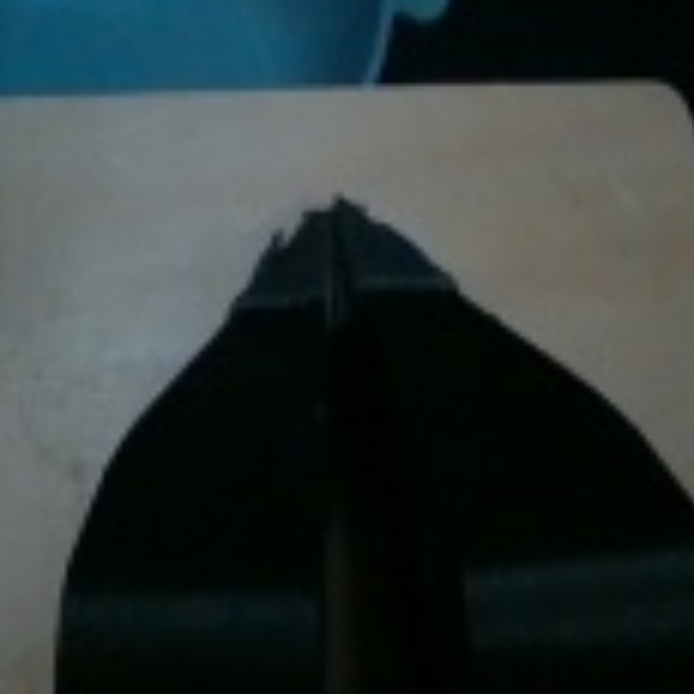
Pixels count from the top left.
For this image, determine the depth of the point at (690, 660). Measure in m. 0.075
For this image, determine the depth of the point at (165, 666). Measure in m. 0.073
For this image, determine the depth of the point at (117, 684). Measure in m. 0.073
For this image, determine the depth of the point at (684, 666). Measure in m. 0.075
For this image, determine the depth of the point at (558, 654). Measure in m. 0.075
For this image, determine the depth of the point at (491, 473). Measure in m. 0.087
